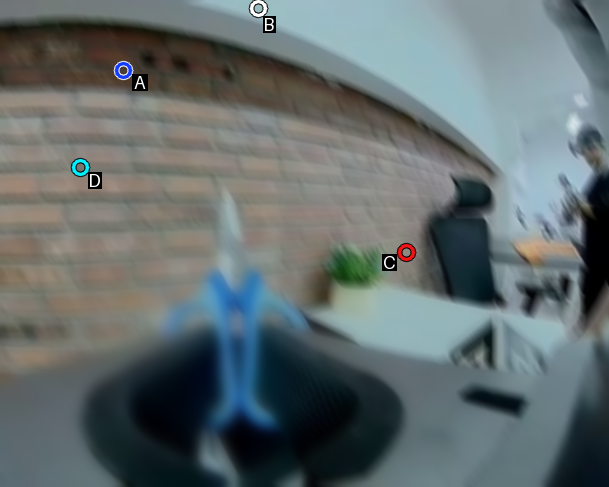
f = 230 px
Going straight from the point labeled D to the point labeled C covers 121.1 centimetres.
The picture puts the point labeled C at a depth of 109.4 centimetres.
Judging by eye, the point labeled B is 36.2 centimetres from the camera.
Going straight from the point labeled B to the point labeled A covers 33.9 centimetres.
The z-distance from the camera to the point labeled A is 32.0 centimetres.
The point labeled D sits 30.6 centimetres from the camera.
